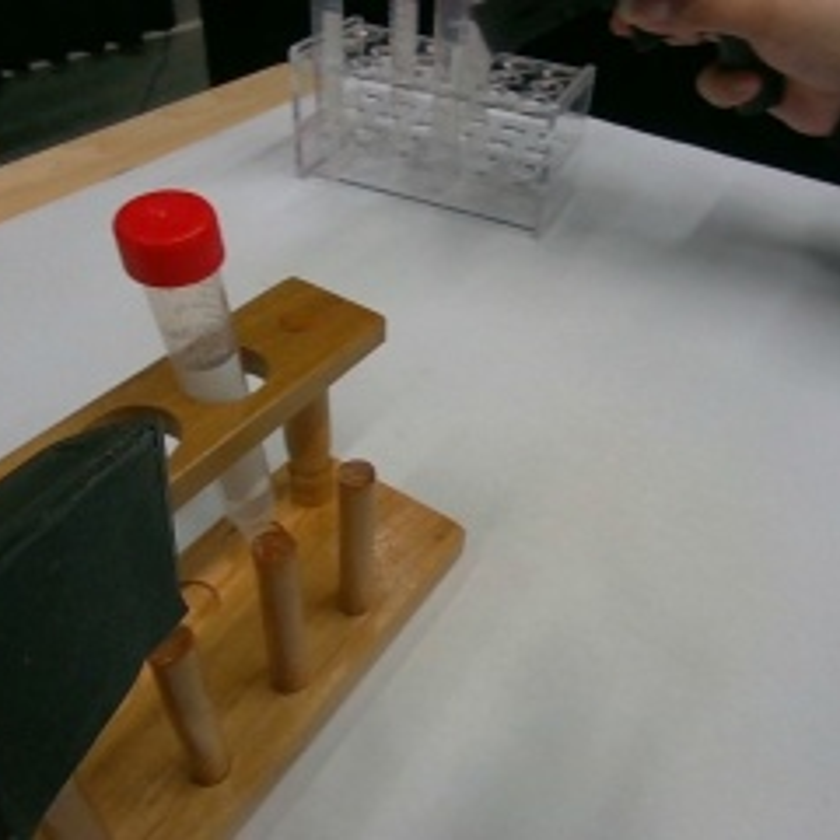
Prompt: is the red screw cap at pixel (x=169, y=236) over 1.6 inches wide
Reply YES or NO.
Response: NO.

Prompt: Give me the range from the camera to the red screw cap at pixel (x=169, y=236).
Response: 151 millimeters.

